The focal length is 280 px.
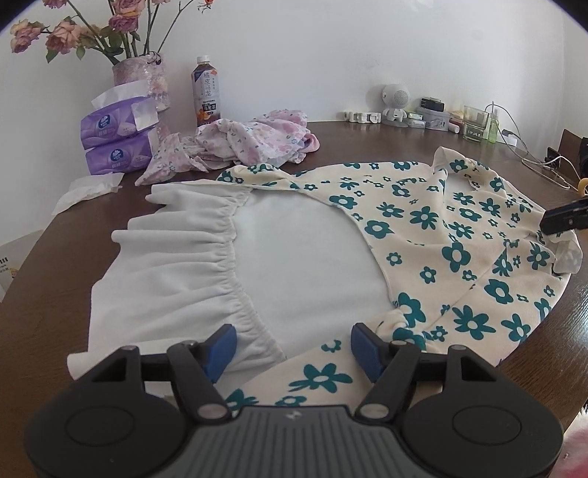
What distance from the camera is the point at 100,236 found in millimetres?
276

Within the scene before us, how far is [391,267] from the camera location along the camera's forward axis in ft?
0.70

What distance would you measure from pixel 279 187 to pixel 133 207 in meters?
0.20

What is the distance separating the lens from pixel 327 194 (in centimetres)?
31.3

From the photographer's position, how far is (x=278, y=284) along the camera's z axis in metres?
0.20

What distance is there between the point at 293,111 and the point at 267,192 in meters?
0.25

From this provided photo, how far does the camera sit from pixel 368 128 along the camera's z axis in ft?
2.22

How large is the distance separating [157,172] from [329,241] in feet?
0.95

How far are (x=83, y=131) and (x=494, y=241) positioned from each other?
0.67 m

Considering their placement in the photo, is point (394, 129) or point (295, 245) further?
point (394, 129)

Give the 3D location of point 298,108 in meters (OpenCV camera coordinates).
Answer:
(0.011, -0.368, 0.718)

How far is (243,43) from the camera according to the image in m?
0.58

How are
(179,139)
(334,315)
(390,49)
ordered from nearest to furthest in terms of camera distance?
(334,315), (179,139), (390,49)

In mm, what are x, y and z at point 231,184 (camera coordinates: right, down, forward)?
(-71, -63, 309)

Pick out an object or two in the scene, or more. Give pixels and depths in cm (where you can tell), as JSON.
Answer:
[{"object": "bottle", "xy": [206, 89], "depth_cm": 56.6}, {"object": "glass", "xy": [474, 122]}, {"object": "brown table", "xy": [368, 145], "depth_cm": 53.5}, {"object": "crumpled pink floral garment", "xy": [239, 145], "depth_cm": 40.1}, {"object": "flower vase", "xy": [142, 75], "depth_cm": 45.7}]

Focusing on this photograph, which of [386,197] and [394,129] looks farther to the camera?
[394,129]

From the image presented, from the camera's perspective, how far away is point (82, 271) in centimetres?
22.3

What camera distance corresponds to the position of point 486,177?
0.35 m
